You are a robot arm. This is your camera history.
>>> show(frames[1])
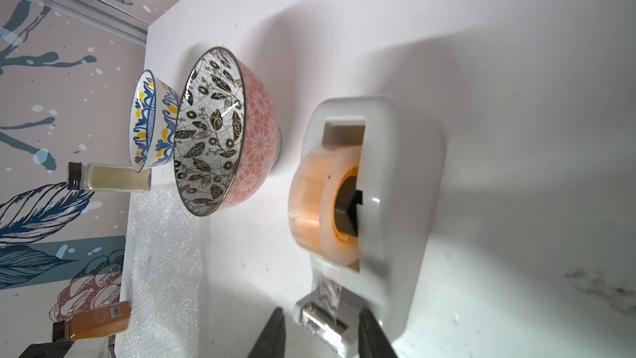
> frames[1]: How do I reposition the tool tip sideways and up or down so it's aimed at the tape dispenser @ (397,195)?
right: 0.030 m, then up: 0.042 m
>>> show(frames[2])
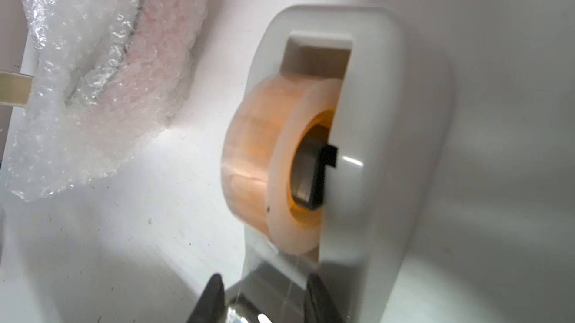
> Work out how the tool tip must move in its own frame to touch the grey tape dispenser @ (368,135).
right: 0.027 m, then up: 0.051 m, then forward: 0.004 m
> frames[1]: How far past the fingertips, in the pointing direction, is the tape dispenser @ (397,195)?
~0.021 m
